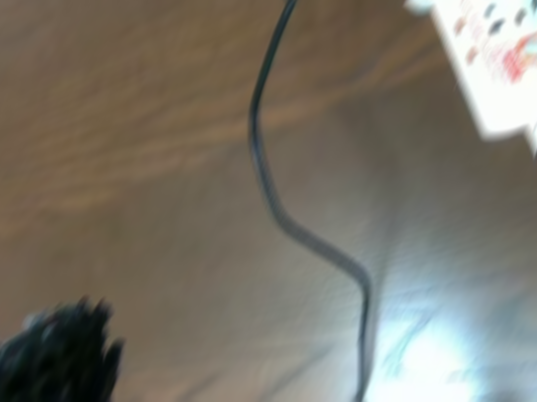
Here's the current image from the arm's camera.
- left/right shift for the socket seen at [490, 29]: 10 centimetres right.
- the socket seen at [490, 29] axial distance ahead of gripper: 29 centimetres.
